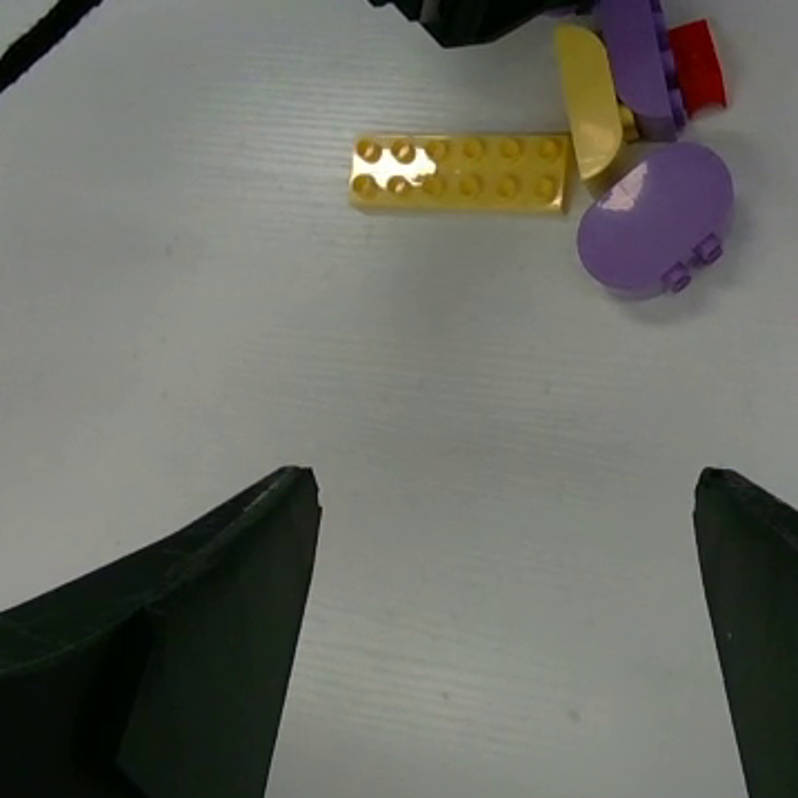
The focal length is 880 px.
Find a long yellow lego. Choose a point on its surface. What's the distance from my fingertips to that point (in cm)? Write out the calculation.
Where the fingertips would meet: pixel (501, 488), depth ≈ 14.9 cm
Long yellow lego: pixel (432, 174), depth ≈ 36.9 cm
Forward = object depth - fingertip depth = 36.9 - 14.9 = 22.0 cm
Right of the fingertips ≈ -2.9 cm
Down from the fingertips ≈ -10.1 cm
Distance = √(forward² + right² + down²) = √(22.0² + (-2.9)² + (-10.1)²) = 24.4 cm
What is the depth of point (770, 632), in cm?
10.5
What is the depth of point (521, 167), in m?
0.358
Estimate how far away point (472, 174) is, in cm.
36.4
